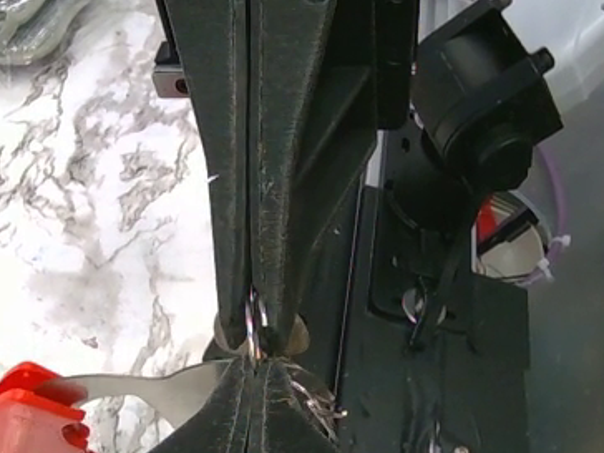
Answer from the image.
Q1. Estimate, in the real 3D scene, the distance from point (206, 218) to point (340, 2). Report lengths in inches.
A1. 11.0 in

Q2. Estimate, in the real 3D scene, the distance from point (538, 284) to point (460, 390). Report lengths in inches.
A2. 4.6 in

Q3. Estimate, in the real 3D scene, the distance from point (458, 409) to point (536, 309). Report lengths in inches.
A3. 4.3 in

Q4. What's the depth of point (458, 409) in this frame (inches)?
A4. 15.4 in

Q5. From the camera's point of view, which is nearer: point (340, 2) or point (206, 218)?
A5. point (340, 2)

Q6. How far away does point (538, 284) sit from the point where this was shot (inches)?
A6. 18.5 in

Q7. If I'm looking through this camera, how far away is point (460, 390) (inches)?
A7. 15.7 in

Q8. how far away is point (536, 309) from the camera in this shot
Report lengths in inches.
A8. 18.0 in

